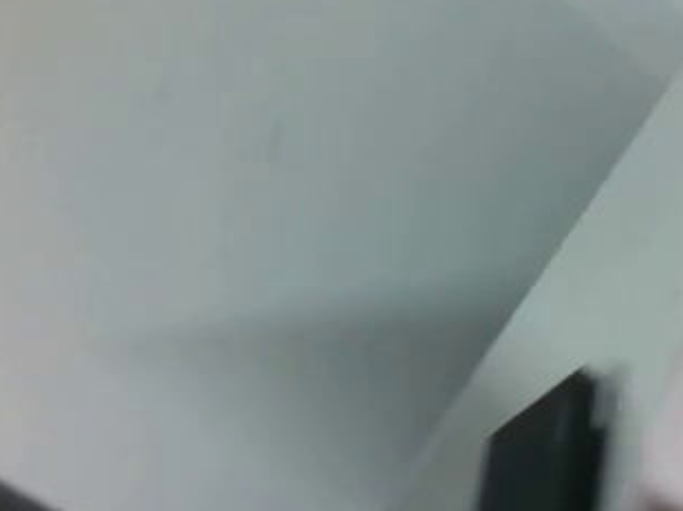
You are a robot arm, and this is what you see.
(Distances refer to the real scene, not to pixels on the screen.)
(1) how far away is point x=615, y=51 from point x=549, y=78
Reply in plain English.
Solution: Between point x=549, y=78 and point x=615, y=51, the distance is 0.07 metres.
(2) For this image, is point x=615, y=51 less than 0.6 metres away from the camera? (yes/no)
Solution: no
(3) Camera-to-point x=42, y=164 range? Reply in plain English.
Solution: The camera is separated from point x=42, y=164 by 1.11 metres.
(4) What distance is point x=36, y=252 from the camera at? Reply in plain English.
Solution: Measured from the camera, point x=36, y=252 is 1.13 metres away.
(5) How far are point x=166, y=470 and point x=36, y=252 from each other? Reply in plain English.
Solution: As the crow flies, point x=166, y=470 to point x=36, y=252 is 0.23 metres.
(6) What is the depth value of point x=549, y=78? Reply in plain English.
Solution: From the viewpoint of this photo, point x=549, y=78 is 1.26 metres away.
